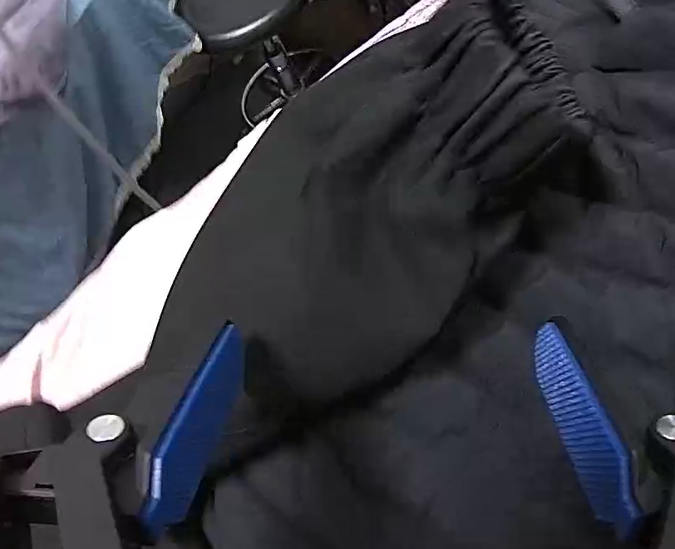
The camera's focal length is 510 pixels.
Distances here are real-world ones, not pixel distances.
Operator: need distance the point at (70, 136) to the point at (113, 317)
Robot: 0.443 meters.
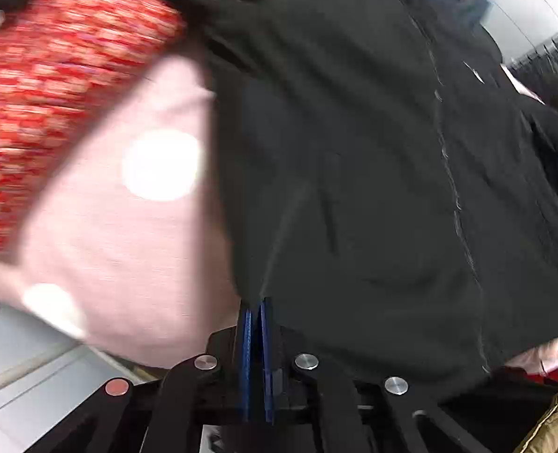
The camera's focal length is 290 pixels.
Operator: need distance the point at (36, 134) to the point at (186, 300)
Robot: 0.199 meters.
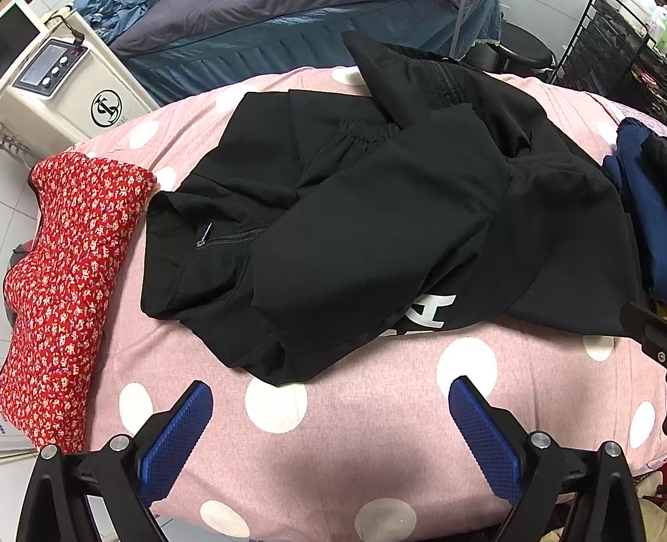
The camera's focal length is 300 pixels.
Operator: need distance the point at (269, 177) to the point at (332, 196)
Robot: 0.155 meters.
